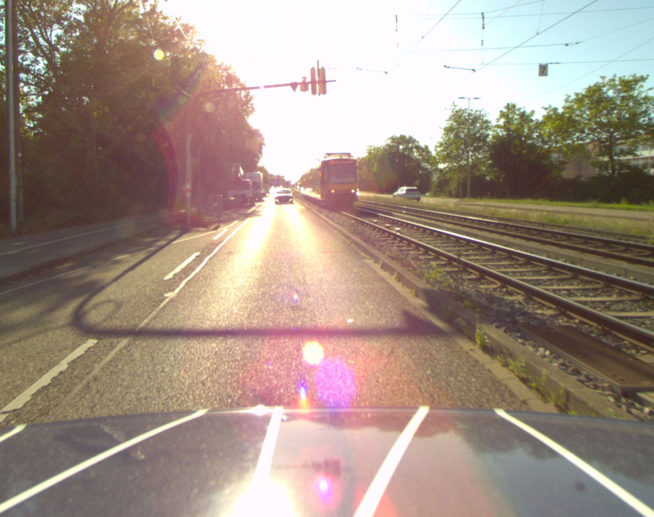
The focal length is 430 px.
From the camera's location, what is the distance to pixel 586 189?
45548 millimetres

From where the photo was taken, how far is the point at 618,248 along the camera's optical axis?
437 inches

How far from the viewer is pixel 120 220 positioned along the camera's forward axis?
2023 cm

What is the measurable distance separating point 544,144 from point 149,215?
4400 cm

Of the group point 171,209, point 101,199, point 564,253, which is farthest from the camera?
point 171,209

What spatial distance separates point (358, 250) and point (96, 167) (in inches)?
605

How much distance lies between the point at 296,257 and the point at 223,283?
2.77 m

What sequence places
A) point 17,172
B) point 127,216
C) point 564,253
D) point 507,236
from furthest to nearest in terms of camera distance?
point 127,216 → point 17,172 → point 507,236 → point 564,253

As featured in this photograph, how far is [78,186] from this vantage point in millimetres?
18352

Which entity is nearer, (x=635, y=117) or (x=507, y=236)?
(x=507, y=236)

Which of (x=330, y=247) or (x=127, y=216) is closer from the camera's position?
(x=330, y=247)

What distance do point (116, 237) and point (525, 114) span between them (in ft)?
160

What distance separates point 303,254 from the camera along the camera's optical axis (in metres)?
10.4

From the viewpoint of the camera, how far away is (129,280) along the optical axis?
7929 millimetres

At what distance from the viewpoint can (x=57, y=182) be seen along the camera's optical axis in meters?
17.0

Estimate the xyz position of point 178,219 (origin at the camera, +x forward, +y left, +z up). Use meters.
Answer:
(21.49, 7.81, 2.00)

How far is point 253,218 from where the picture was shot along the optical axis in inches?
874

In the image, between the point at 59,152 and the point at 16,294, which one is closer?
the point at 16,294

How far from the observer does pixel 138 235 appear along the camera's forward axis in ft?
47.0

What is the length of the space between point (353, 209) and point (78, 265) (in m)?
20.9

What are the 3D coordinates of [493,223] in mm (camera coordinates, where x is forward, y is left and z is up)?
(18153, -6545, 1539)

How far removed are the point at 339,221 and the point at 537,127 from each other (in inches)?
1584

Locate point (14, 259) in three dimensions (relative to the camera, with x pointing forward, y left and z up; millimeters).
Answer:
(9455, 7386, -64)
